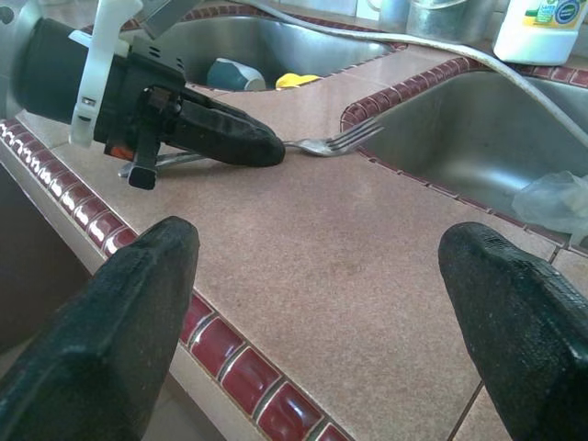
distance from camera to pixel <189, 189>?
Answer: 22 centimetres
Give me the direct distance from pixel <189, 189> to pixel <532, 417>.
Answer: 20 centimetres
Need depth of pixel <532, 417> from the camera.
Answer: 7 centimetres
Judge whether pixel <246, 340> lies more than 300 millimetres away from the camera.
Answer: no
